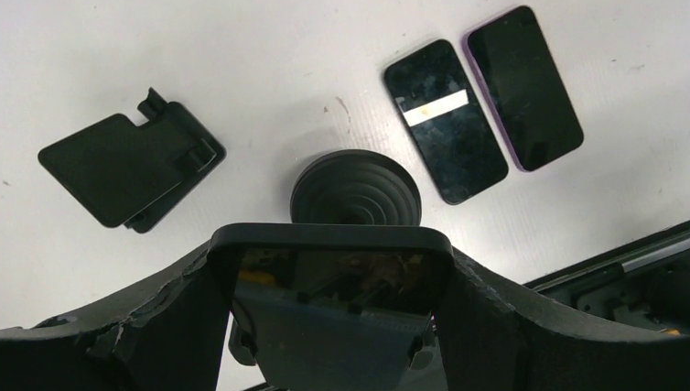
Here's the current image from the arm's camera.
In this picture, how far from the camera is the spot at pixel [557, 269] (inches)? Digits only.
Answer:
16.2
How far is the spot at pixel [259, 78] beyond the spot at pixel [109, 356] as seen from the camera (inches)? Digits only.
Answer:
12.0
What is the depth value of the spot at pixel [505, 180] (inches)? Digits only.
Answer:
15.6
